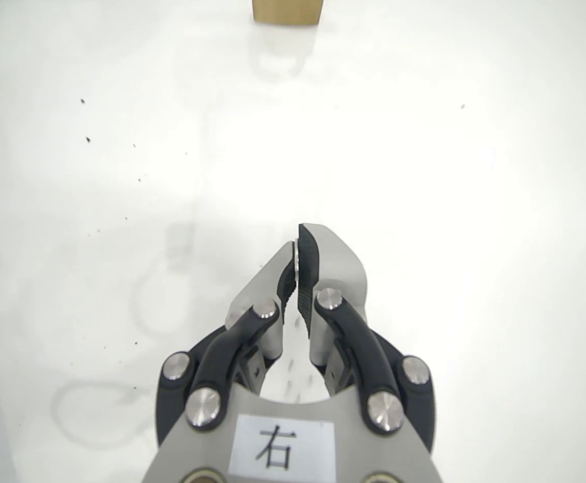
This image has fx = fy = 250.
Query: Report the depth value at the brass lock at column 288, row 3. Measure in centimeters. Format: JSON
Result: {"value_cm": 14.2}
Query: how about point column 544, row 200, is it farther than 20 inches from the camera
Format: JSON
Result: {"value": false}
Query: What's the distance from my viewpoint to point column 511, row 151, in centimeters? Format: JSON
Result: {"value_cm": 17.1}
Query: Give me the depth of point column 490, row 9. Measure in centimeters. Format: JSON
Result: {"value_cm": 16.6}
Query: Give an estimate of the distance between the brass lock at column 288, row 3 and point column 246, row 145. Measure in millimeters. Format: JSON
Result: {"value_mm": 90}
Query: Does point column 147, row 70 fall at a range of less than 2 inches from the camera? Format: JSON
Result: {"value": false}
